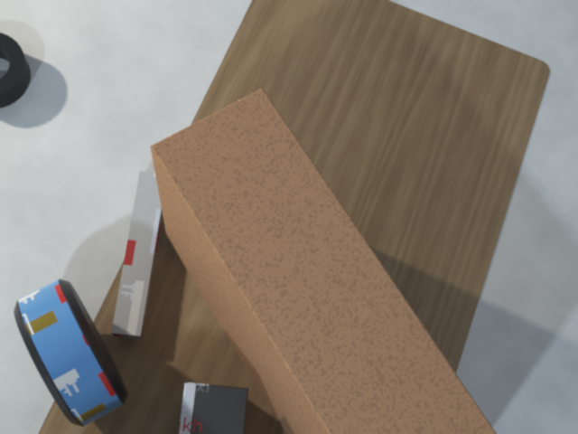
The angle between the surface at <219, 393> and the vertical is 90 degrees.
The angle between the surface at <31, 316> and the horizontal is 29 degrees.
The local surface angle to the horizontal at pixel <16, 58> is 0 degrees.
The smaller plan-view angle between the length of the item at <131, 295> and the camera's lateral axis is 84 degrees.
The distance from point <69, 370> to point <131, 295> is 9 centimeters.
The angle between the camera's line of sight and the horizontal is 70 degrees.
